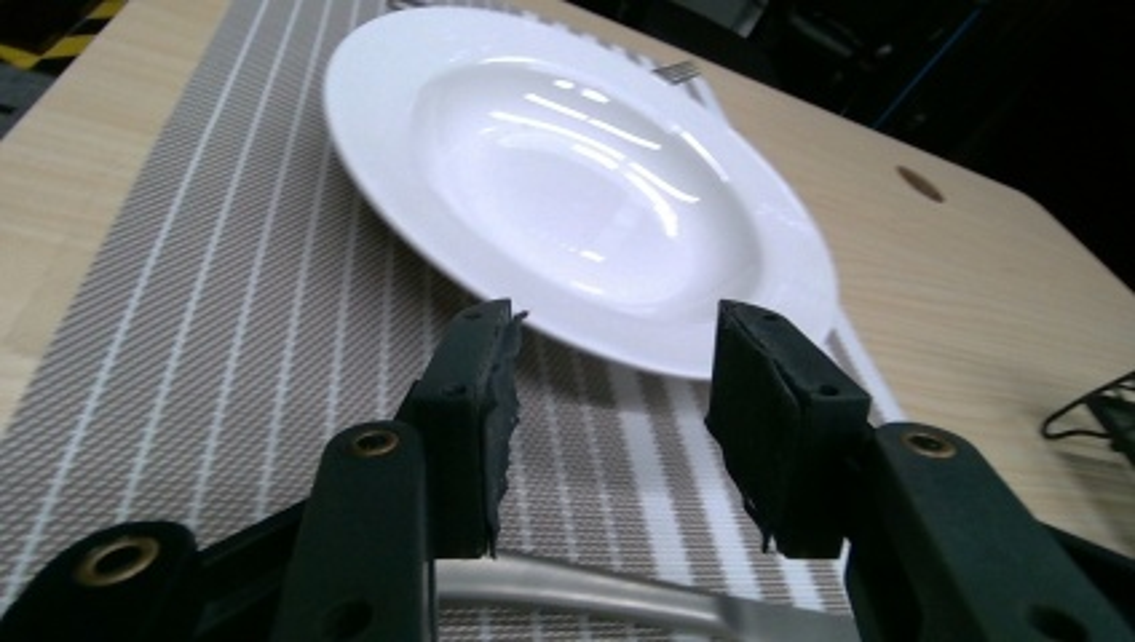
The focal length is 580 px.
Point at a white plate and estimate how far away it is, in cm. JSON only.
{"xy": [576, 172], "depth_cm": 27.3}
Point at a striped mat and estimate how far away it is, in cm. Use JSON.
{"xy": [202, 292], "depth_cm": 16.0}
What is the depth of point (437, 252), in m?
0.157
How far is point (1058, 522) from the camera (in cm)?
25.6
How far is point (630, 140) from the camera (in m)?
0.292
